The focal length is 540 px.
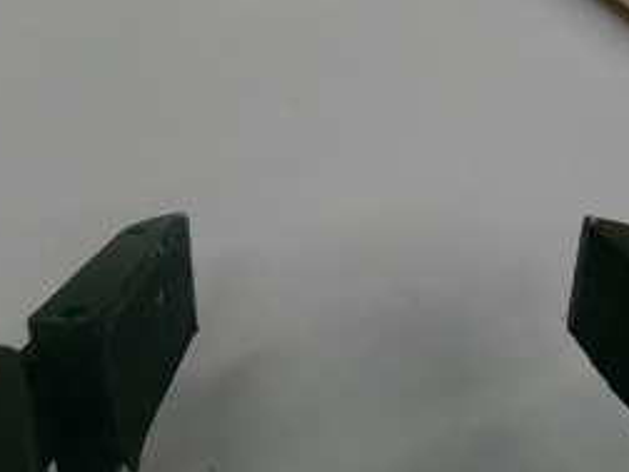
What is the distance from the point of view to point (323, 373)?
15.0cm

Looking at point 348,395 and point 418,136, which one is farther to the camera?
point 418,136

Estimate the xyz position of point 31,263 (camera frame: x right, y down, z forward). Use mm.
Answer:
(-79, 8, 154)

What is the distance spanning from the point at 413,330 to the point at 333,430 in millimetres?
38

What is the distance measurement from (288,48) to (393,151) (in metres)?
0.07

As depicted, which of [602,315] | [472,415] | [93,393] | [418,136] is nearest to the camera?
[93,393]

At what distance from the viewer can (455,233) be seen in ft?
0.59

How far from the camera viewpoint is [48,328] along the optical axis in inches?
2.53

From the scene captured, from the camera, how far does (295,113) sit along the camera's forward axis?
0.21 meters

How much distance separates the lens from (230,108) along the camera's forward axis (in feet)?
0.69

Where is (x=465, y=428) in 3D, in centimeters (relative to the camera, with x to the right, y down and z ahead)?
(4.0, 5.1, 14.4)

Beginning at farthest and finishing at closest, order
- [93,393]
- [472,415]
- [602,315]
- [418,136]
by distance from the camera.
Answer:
[418,136] → [472,415] → [602,315] → [93,393]

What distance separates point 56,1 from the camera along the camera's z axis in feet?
0.81

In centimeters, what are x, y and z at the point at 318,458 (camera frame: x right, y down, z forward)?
(0.1, 5.6, 13.8)

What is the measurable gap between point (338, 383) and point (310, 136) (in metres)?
0.10

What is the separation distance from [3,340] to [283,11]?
188 millimetres

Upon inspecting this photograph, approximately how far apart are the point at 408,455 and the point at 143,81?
0.552 feet

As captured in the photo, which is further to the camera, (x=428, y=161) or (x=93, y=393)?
(x=428, y=161)

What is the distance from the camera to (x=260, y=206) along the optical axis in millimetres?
183

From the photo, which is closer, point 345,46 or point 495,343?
point 495,343

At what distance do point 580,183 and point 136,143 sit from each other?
16.4 centimetres

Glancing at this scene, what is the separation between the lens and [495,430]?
14.5 centimetres

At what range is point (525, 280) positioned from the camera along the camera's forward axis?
17.2cm
